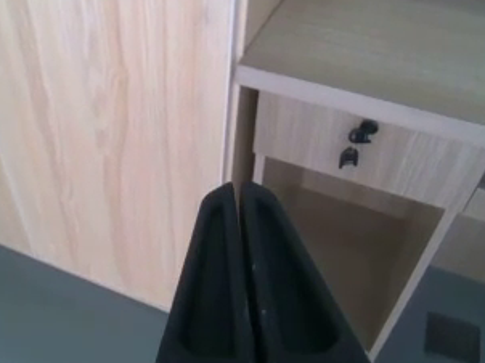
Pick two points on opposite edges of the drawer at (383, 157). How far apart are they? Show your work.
True size ~ 27.3 cm
Edges: (258, 125), (466, 179)
Size in pixels = sqrt((466 - 258)**2 + (179 - 125)**2) = 215 px
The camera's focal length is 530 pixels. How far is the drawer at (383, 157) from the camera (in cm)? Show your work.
Distance = focal length * true size / size in pixels = 530 * 27.3 / 215 = 67.3 cm
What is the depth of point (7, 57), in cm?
79.3
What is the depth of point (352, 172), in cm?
71.4
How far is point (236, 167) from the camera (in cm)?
80.5
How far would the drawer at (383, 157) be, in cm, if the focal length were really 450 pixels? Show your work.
Distance = focal length * true size / size in pixels = 450 * 27.3 / 215 = 57.1 cm
